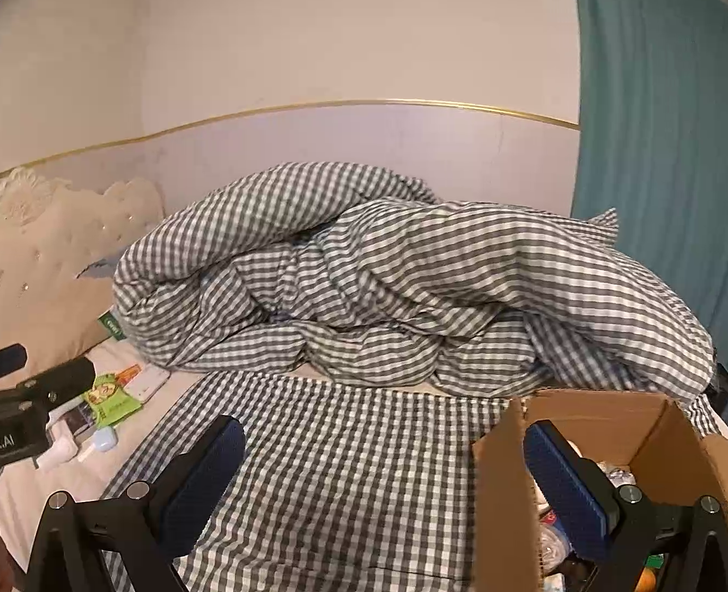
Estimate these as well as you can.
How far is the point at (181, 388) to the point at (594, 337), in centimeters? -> 72.6 cm
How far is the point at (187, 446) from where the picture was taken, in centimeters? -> 45.4 cm
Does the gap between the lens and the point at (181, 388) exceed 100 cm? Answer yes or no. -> no
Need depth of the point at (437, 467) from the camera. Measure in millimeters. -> 431 mm
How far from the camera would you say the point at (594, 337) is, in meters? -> 0.373 m
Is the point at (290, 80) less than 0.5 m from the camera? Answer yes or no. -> no
